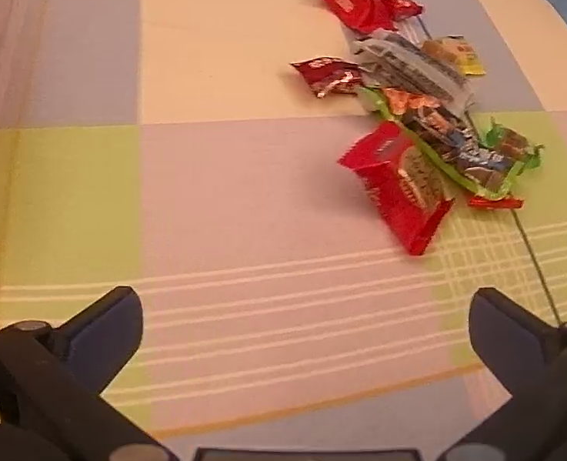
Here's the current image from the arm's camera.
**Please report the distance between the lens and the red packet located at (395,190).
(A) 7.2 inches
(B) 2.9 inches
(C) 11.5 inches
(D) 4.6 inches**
C

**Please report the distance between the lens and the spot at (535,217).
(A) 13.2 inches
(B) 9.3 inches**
A

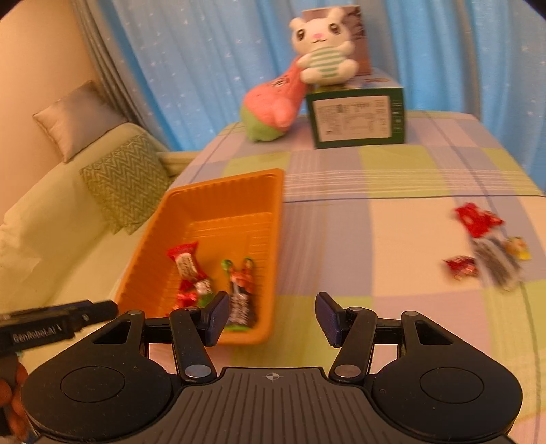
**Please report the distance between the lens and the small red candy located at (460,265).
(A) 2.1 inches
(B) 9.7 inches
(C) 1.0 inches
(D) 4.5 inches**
B

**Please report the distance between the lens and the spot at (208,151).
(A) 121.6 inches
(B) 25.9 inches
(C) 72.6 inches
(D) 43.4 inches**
B

